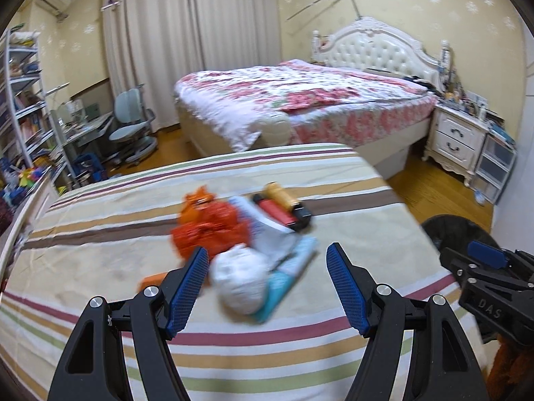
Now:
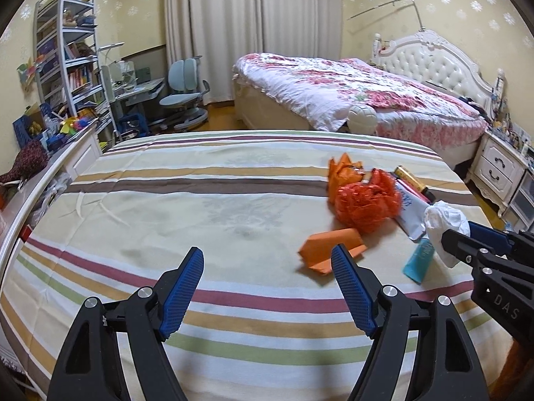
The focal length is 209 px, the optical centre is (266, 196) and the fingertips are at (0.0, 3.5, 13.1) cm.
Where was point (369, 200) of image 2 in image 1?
[193, 241]
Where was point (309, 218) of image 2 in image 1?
[163, 258]
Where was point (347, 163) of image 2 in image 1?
[197, 198]
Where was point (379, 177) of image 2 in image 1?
[213, 212]
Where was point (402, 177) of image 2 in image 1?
[268, 197]
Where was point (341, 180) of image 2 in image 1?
[182, 219]
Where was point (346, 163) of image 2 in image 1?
[196, 198]
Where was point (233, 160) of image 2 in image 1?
[127, 206]
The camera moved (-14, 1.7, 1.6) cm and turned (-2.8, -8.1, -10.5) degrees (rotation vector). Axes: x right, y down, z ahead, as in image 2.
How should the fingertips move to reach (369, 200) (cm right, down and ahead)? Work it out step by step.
Same point in image 1: (193, 241)
Lens distortion: too large to triangulate
Depth by eye ≈ 17.4 cm
Right of the camera ≈ 9.4 cm
Down from the camera ≈ 0.4 cm
Offset = (right, down, depth) - fingertips = (9.4, 0.4, 17.4) - (0.0, 3.5, 13.1) = (9.4, -3.1, 4.3) cm
Between the fingers? no
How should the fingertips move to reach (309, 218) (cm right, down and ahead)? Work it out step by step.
Same point in image 1: (163, 258)
Lens distortion: too large to triangulate
Depth by eye ≈ 21.3 cm
Right of the camera = (x - centre x) * depth / focal length = (309 - 266) * 21.3 / 209 = 4.4 cm
Down from the camera = (y - centre y) * depth / focal length = (218 - 196) * 21.3 / 209 = 2.2 cm
Offset = (right, down, depth) - fingertips = (4.4, 2.2, 21.3) - (0.0, 3.5, 13.1) = (4.4, -1.3, 8.2) cm
Between the fingers? no
